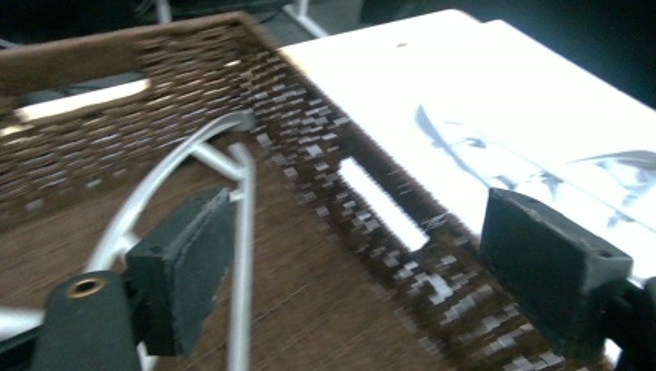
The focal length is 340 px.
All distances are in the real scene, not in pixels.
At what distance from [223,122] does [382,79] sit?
0.829 ft

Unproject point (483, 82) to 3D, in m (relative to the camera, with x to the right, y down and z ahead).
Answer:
(0.241, -0.160, 0.519)

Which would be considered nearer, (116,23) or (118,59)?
(118,59)

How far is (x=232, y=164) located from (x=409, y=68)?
1.090 feet

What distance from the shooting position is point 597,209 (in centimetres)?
38.5

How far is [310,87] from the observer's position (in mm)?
240

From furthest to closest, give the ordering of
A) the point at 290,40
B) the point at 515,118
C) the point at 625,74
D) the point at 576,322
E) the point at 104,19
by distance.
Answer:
the point at 290,40, the point at 104,19, the point at 625,74, the point at 515,118, the point at 576,322

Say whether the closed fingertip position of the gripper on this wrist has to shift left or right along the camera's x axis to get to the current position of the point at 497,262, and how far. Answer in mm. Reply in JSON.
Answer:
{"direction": "right", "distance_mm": 35}

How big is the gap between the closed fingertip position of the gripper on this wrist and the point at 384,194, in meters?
0.111

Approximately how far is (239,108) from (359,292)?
21.2 cm

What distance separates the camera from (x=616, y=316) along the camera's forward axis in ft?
0.204

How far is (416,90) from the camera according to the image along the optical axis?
0.475 meters

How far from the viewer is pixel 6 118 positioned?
8.70 inches

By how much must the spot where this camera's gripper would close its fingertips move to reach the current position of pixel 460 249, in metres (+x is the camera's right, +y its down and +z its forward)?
(0.065, 0.029, 0.076)

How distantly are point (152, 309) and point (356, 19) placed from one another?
2.193 metres

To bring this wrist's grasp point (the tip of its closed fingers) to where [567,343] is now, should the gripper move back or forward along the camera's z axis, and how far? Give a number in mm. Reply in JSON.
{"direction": "back", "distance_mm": 46}

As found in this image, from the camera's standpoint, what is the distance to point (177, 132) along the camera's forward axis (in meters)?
0.311

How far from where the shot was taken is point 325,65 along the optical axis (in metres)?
0.482

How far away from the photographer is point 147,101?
0.274 meters

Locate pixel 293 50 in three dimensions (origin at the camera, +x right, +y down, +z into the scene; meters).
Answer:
(-0.052, -0.201, 0.497)

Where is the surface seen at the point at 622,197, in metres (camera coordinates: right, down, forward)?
(0.359, 0.014, 0.406)

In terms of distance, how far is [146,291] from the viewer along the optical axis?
0.211ft

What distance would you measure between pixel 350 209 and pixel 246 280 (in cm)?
9.5

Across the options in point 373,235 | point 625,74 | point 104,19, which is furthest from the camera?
point 104,19

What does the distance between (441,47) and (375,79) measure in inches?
7.02

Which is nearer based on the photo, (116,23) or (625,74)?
(625,74)

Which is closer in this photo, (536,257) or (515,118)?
(536,257)
